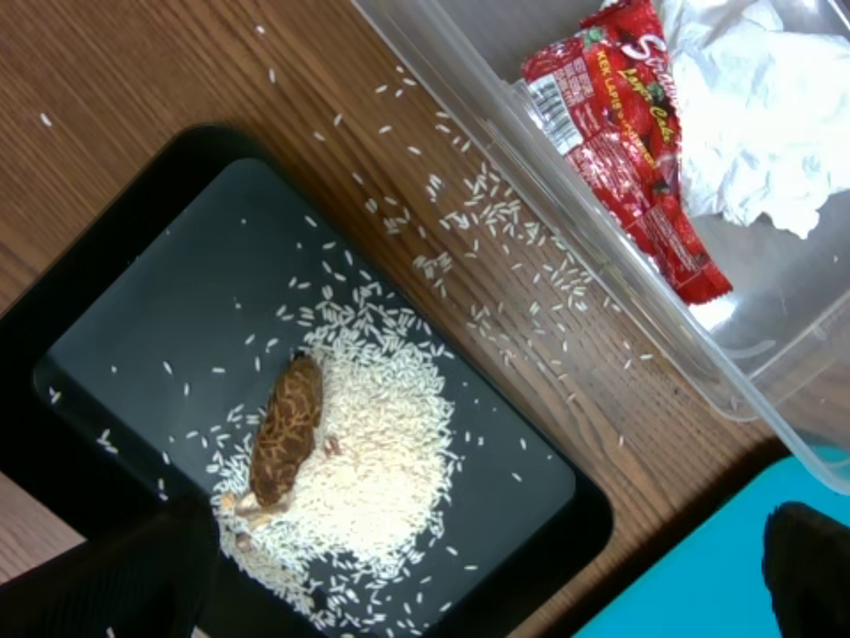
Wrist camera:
fingertip distance (the black tray at (211, 259))	24.1 centimetres
the red wrapper at (601, 80) target offset from the jaw tips	4.5 centimetres to the right, 5.7 centimetres up and 19.5 centimetres forward
